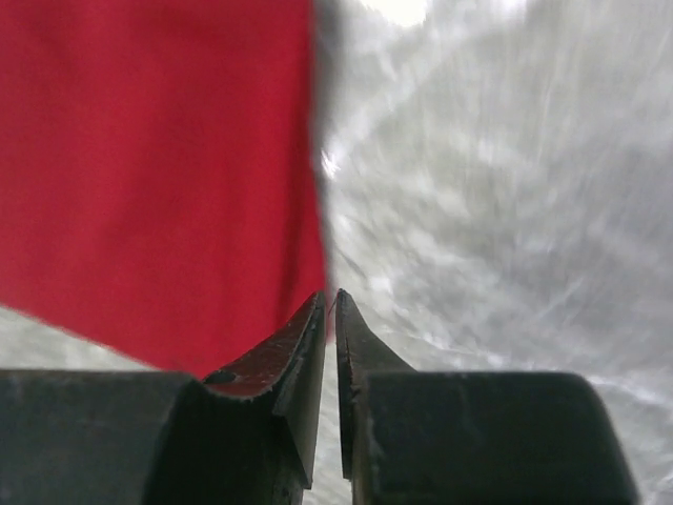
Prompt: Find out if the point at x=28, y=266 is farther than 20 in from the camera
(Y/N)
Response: N

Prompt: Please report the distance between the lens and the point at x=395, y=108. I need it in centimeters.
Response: around 18.6 cm

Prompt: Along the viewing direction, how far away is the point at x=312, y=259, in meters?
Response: around 0.215 m

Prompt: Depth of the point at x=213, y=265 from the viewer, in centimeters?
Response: around 22.6 cm

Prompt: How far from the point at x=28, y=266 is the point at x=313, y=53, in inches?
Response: around 8.8 in

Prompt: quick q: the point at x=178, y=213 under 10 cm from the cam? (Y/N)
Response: N

